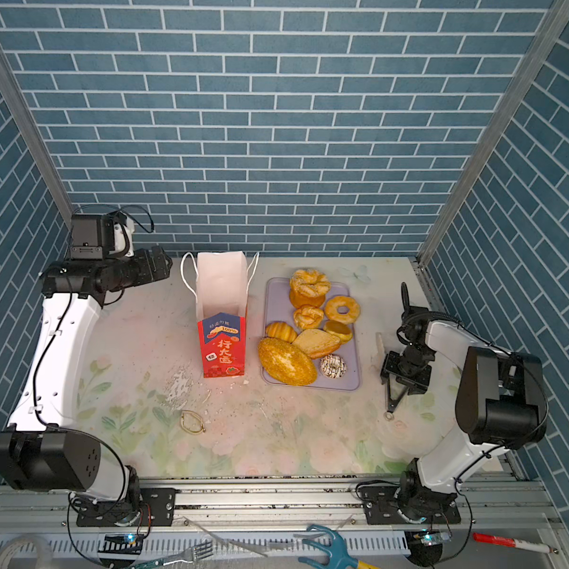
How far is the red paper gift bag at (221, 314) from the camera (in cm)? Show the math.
Edges: (221, 249), (221, 379)
Physical size ~ 34.8 cm
Size in pixels = 379 - 249 = 130 px
Focal length ~ 350 px
Distance = focal length * physical size / size in pixels = 350 * 34.8 / 130 = 93.7 cm
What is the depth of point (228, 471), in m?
0.803
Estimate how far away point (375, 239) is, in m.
1.227
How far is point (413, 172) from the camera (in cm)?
102.5
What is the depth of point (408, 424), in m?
0.874
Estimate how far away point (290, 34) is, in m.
0.764
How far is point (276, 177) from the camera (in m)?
1.039
